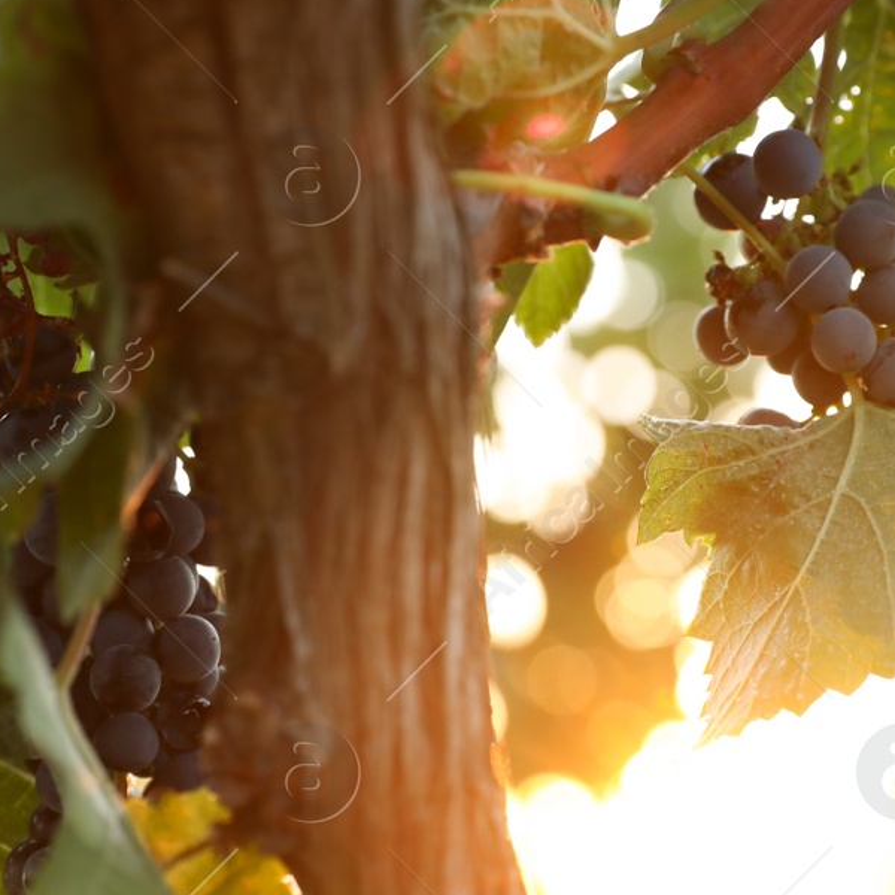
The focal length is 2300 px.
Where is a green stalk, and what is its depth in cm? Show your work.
Location: (573, 193)
Edges: (454, 172), (652, 224)
Apparent size = √((652 − 454)² + (224 − 172)²) = 205 px
Actual size ≈ 3.5 cm
Depth = focal length × actual size ÷ apparent size = 2300 × 3.5 ÷ 205 = 39.3 cm
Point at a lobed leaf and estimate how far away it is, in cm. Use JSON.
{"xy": [883, 534], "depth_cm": 47.6}
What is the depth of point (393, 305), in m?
0.329
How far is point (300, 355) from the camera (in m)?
0.328
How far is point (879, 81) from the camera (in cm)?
54.2
